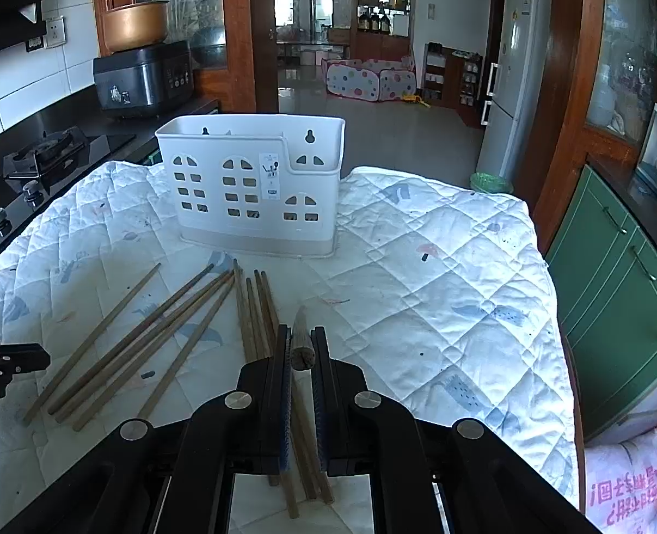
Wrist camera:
more distant: the spot at pixel column 447, row 337 or the spot at pixel column 459, row 132 = The spot at pixel column 459, row 132.
more distant: the spot at pixel column 261, row 172 or the spot at pixel column 507, row 159 = The spot at pixel column 507, row 159.
more distant: the spot at pixel column 308, row 517 or the spot at pixel column 328, row 207 = The spot at pixel column 328, row 207.
the spot at pixel column 257, row 33 depth estimate = 0.903 metres.
